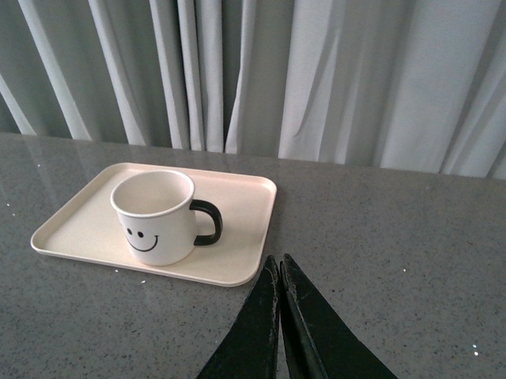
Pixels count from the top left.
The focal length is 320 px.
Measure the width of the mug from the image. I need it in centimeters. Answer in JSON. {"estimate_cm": 9.3}
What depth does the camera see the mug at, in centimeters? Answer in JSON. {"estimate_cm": 42.0}
